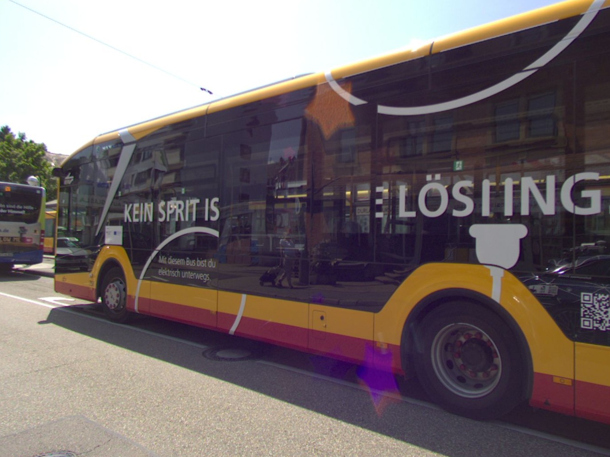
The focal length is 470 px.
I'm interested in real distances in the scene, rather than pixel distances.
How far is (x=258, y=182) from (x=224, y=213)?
2.68 metres

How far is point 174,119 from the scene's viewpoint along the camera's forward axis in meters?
6.64

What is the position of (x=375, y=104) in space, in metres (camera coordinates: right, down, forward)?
(0.68, -1.17, 4.49)

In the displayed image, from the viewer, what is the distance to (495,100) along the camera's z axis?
12.4 ft

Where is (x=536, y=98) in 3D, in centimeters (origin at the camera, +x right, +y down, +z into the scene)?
(178, -97, 359)

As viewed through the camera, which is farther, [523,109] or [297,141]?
[297,141]

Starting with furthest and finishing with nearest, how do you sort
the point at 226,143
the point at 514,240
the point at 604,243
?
the point at 226,143 > the point at 514,240 > the point at 604,243

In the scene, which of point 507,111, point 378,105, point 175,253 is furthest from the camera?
point 175,253

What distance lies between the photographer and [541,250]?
3.46 meters

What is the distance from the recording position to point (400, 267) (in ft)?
13.5

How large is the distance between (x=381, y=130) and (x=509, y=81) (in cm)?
120

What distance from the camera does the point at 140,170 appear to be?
718cm

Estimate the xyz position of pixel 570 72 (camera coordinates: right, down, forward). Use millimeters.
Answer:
(1842, -1055, 3241)

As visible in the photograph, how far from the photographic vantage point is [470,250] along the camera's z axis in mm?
3735

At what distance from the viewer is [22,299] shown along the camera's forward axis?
33.7 feet

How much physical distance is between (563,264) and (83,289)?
7.79 m

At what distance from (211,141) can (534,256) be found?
4.13 m

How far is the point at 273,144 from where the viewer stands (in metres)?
5.63

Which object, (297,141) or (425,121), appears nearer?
(425,121)

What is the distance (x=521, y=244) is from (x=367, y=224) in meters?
1.87

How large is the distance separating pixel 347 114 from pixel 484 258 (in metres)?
1.96

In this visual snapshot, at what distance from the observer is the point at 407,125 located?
14.4ft

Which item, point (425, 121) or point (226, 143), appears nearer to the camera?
point (425, 121)
